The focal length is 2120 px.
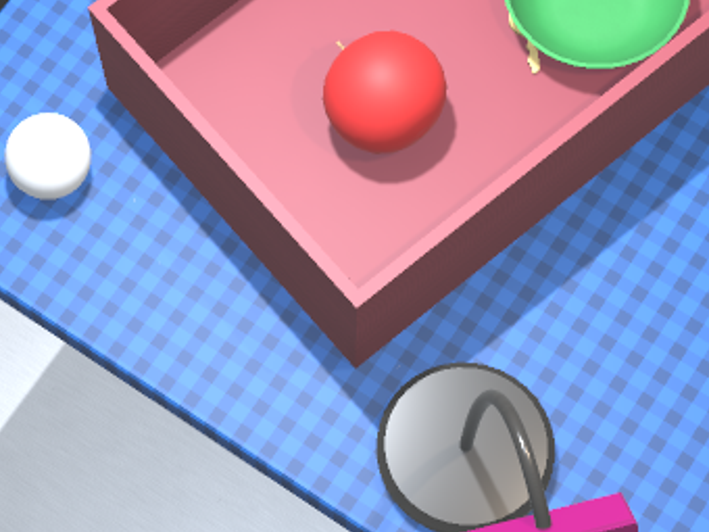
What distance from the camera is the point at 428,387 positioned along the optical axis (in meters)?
1.340

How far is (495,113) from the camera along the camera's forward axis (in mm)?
1421

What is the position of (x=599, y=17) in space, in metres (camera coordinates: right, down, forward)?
(0.165, -0.167, 1.439)

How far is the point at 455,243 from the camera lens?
129.2 cm

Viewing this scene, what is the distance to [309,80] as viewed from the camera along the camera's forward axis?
1.429 metres

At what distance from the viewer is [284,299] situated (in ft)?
4.522

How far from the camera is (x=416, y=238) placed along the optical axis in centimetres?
139.0

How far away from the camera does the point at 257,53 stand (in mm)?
1435

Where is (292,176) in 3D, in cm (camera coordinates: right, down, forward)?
(-4.1, -5.9, 140.5)

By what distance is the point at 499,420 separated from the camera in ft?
4.373

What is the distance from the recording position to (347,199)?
4.590 feet

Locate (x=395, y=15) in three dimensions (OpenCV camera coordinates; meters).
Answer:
(0.028, -0.171, 1.445)
